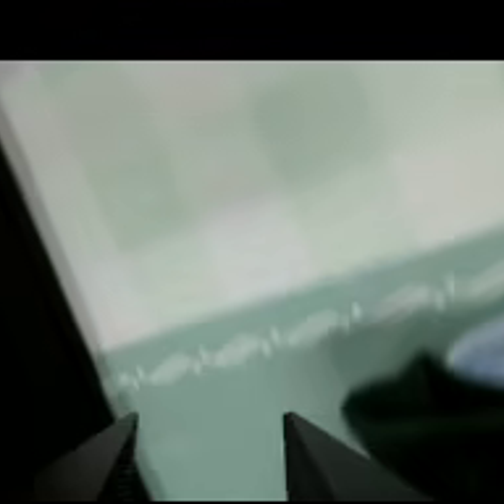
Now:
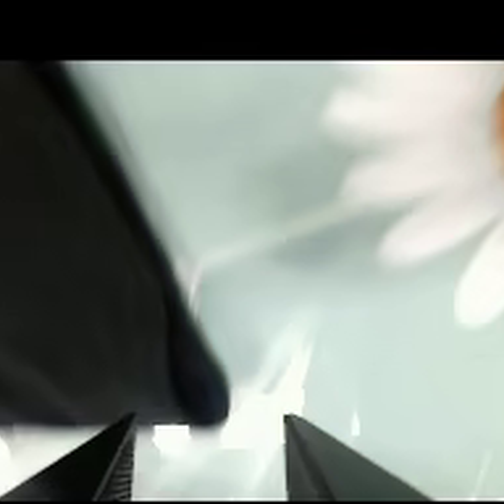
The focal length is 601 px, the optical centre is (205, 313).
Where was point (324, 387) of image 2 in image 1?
out of view
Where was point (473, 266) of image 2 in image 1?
out of view
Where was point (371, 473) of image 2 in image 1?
on the gripper
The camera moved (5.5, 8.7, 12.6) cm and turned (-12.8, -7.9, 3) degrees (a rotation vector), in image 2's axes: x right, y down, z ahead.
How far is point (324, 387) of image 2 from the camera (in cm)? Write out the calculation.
Same point in image 1: out of view, so can't triangulate
Estimated depth ≈ 23.6 cm
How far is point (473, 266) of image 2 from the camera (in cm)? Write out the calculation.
Same point in image 1: out of view, so can't triangulate
Estimated depth ≈ 17.6 cm
